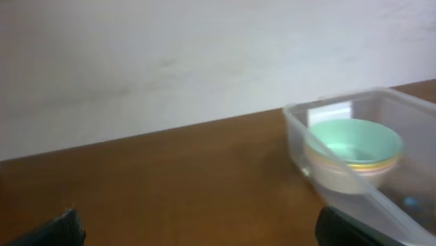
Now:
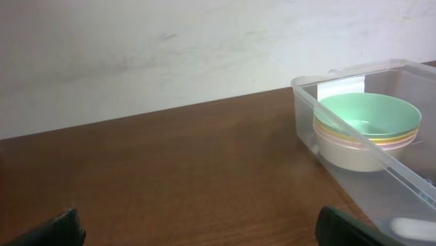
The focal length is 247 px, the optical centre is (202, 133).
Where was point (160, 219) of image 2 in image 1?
[162, 241]
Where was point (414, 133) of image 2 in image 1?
[395, 158]
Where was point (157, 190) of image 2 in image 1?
[158, 212]
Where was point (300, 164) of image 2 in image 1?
[293, 186]
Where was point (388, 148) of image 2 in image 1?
[371, 173]
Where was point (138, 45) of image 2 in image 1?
[139, 70]
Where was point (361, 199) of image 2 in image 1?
hidden
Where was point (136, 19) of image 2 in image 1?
[137, 47]
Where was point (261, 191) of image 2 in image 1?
[257, 213]
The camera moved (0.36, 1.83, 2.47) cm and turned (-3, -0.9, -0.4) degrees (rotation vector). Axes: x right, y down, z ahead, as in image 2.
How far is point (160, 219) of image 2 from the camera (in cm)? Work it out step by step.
Same point in image 1: (162, 241)
Lens distortion: small
Without the rotation = (162, 241) rotated by (3, 0.9, 0.4) degrees = (166, 225)
Parallax in x = 166 - 160 = 6 px, too small to triangulate
Estimated depth ~ 32.5 cm
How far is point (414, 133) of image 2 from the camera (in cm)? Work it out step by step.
Same point in image 1: (395, 158)
Lens distortion: small
Without the rotation = (395, 158) rotated by (3, 0.9, 0.4) degrees = (400, 147)
Parallax in x = 400 - 414 = -14 px
Pixels from centre = 400 - 202 = 198 px
Depth = (focal length * move right - pixels from centre * move ahead) / parallax = (247 * 0.36 - 198 * 2.47) / (-14) = (88.92 - 489.06) / (-14) = -400.14 / (-14) = 28.6 cm
